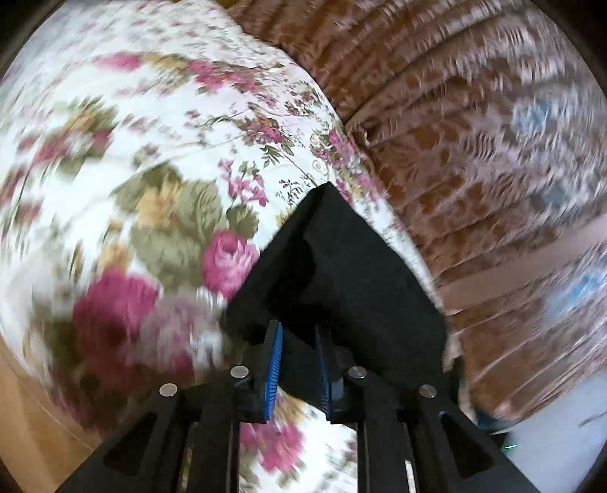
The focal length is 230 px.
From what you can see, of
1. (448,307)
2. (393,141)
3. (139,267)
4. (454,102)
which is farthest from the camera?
(448,307)

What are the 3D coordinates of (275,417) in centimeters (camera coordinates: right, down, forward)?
(-1.5, 10.3, 13.1)

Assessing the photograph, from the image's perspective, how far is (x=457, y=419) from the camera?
0.154ft

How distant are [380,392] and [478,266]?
0.66 metres

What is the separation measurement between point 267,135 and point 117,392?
288 millimetres

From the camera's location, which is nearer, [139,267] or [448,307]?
[139,267]

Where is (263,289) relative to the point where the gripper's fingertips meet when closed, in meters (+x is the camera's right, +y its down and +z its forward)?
(-0.024, -0.017, 0.034)

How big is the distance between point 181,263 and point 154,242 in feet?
0.07

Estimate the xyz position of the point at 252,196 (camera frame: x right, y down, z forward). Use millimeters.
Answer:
(-40, -60, 199)

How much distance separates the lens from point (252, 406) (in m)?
0.06

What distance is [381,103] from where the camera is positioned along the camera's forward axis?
38.3 cm

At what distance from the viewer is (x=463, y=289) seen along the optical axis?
1.843 feet

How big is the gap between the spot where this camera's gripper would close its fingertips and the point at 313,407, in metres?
0.08

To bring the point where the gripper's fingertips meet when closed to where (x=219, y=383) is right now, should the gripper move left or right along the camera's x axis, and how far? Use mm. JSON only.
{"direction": "left", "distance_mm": 26}

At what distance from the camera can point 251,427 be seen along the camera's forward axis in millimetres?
117

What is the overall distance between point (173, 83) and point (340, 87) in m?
0.39

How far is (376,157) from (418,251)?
0.958ft

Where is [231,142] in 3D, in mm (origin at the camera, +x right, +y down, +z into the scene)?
(-66, -122, 203)

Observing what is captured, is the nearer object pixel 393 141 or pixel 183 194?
pixel 183 194

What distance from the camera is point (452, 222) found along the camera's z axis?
1.567 feet

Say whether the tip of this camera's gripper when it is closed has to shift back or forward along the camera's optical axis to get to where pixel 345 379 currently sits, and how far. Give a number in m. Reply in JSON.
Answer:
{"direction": "back", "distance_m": 0.057}

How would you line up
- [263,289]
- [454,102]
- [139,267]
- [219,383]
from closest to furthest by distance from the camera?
[219,383] → [139,267] → [263,289] → [454,102]

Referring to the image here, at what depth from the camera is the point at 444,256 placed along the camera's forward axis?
21.72 inches

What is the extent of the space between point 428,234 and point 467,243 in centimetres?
11.3

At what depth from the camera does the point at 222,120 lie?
20.1 cm

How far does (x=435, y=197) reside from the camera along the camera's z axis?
46.2 cm
